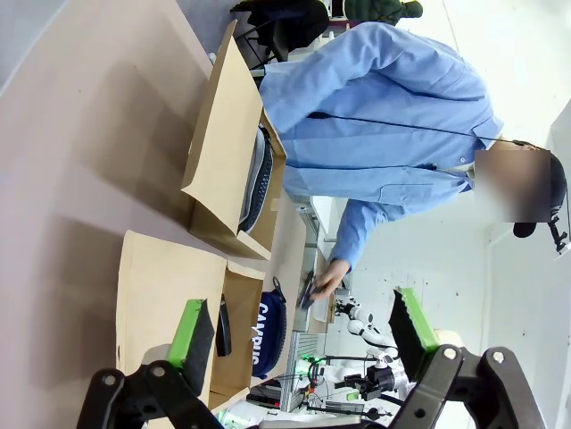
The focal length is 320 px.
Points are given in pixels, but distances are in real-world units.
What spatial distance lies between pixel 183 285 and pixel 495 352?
32.9 cm

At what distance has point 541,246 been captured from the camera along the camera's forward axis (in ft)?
6.794

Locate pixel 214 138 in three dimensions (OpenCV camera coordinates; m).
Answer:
(-0.082, -0.093, 0.362)

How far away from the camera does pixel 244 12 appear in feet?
7.059

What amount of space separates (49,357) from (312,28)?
7.924 ft

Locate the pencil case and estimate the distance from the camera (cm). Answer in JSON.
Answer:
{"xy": [268, 332], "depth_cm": 77.9}

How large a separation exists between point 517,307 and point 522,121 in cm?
158.9

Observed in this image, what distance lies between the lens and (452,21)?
2015mm

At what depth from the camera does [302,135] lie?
77.1 centimetres

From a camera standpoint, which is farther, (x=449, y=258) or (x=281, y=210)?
(x=449, y=258)

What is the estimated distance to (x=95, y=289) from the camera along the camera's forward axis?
318mm

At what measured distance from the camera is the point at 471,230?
3.271 metres

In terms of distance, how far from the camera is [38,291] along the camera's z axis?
0.796 ft

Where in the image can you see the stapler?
(224, 326)

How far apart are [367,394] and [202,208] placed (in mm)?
745

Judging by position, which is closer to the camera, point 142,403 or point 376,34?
point 142,403

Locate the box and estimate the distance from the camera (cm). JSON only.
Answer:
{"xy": [165, 296], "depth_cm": 32.2}

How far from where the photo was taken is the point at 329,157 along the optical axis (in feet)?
2.589

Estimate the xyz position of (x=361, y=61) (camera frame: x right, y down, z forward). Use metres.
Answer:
(0.158, -0.326, 0.602)

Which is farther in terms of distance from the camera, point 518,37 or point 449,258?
point 449,258
